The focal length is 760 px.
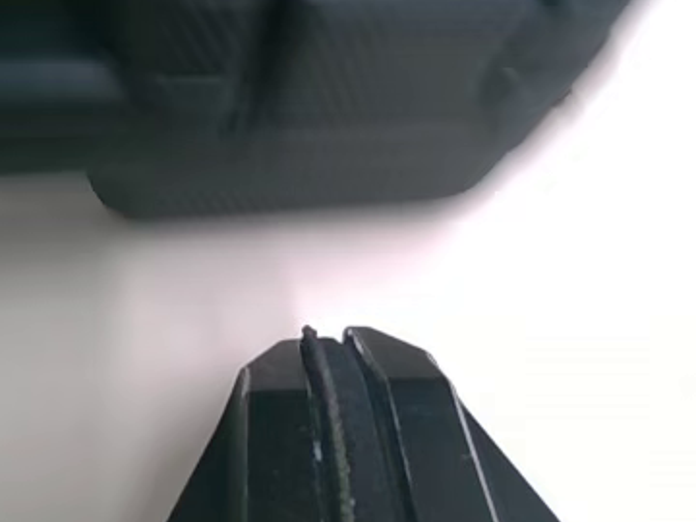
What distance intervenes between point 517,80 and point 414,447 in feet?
0.14

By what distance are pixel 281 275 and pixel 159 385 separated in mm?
24

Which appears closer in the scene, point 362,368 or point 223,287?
point 362,368

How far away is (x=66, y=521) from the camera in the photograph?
86mm

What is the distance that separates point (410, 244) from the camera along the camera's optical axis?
115 millimetres

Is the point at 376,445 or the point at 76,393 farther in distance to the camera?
the point at 76,393

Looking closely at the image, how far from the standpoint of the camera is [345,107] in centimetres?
8.3

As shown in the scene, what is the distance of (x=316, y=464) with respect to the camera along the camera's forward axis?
6.5 centimetres

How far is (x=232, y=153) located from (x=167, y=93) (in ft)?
0.05

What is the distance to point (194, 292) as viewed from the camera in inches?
4.06

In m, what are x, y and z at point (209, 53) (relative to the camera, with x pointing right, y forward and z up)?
(-0.013, 0.070, 0.019)

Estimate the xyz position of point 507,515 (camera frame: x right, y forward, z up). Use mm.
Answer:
(13, 63, -21)

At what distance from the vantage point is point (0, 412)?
89 mm

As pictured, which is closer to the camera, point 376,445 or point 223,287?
point 376,445

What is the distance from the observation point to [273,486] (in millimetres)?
62

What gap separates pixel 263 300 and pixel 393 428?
4.2cm

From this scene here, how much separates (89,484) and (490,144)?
0.220 feet

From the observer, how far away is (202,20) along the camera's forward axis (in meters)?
0.07

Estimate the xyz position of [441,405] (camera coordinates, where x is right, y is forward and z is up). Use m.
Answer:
(0.008, 0.070, -0.013)

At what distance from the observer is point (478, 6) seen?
0.07m
